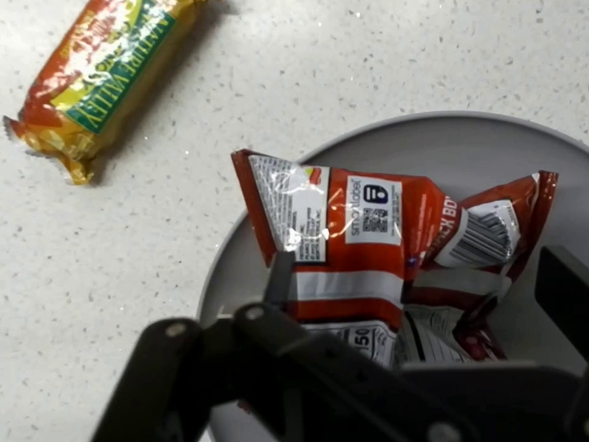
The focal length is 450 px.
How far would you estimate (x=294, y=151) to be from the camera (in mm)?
233

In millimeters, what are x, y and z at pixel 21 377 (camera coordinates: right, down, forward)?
(-155, 90, 272)

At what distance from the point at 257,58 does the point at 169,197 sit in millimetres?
86

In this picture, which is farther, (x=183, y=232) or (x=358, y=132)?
(x=183, y=232)

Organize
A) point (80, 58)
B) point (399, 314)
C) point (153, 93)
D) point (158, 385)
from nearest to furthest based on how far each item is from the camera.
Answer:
1. point (158, 385)
2. point (399, 314)
3. point (80, 58)
4. point (153, 93)

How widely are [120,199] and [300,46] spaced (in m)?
0.123

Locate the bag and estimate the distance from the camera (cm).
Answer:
(366, 246), 17.7 cm

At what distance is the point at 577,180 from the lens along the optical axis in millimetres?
216

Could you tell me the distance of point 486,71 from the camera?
217 millimetres

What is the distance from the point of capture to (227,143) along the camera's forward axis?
0.236 m

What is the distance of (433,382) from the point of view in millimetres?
89

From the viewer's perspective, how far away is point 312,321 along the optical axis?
0.591ft

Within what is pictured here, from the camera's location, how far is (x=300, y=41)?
22.4 centimetres

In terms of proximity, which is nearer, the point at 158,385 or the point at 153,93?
the point at 158,385

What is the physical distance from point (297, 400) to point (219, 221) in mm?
156

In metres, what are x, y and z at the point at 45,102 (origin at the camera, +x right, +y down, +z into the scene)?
(-0.114, -0.055, 0.217)

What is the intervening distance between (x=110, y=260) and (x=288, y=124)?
121mm

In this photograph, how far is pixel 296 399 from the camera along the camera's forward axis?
0.098 m
